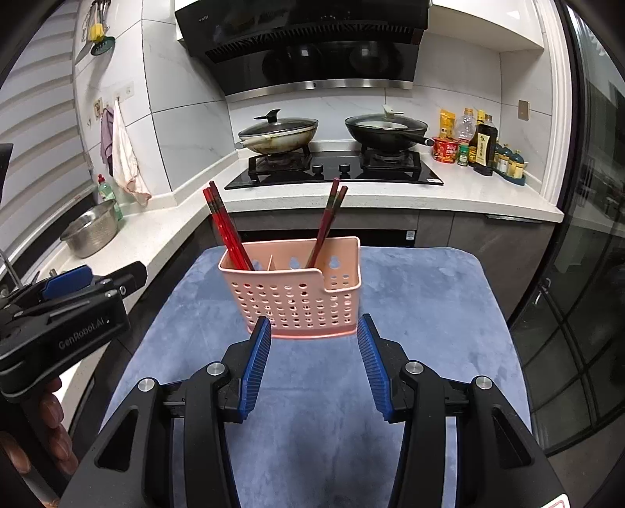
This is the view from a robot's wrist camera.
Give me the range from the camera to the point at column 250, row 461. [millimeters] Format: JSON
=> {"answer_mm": 225}
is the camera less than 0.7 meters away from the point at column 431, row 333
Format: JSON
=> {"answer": true}
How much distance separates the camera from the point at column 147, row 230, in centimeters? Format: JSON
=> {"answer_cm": 62.9}
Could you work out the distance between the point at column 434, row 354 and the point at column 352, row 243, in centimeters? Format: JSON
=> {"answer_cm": 21.4}
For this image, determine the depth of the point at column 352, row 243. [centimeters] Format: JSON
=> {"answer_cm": 32.8}
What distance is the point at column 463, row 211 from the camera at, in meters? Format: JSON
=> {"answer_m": 0.629}
